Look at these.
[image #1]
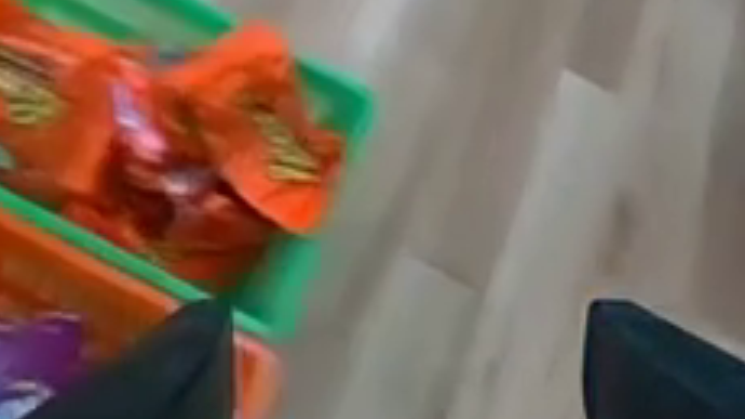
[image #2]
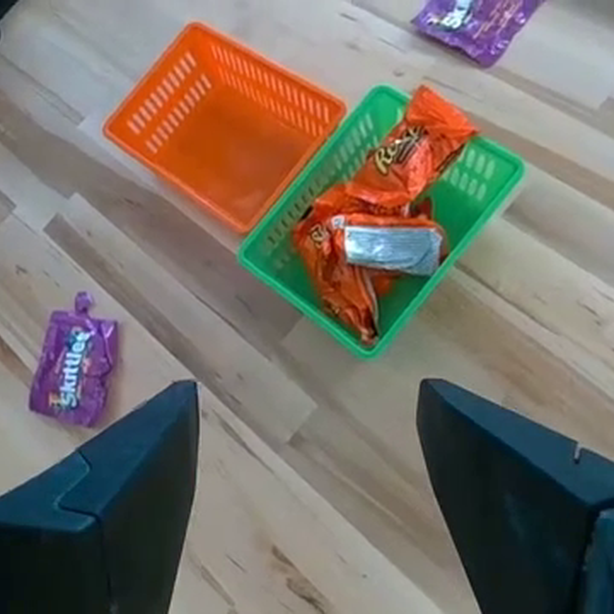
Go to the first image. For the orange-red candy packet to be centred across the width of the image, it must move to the right.
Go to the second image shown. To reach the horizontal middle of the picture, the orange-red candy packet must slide left.
